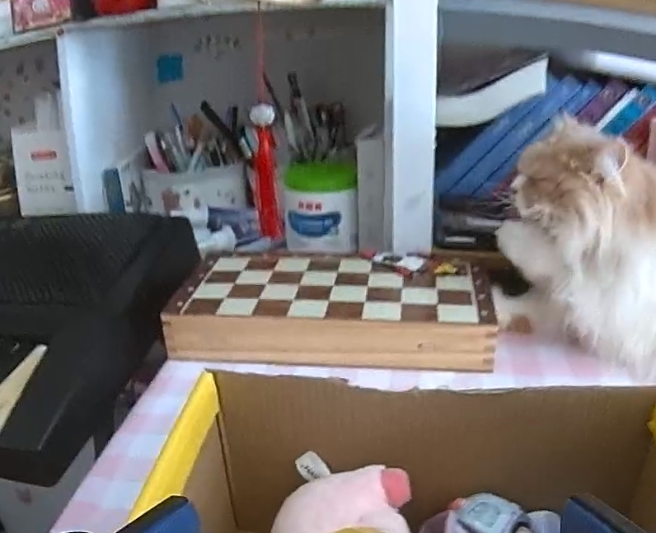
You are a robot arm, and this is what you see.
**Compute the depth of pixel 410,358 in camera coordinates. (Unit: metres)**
0.491

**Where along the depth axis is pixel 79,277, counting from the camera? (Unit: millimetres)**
582

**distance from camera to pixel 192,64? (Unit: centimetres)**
86.9

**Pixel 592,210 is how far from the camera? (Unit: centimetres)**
46.6

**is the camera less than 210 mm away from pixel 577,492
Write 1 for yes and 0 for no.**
0

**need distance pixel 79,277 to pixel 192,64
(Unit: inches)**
16.7

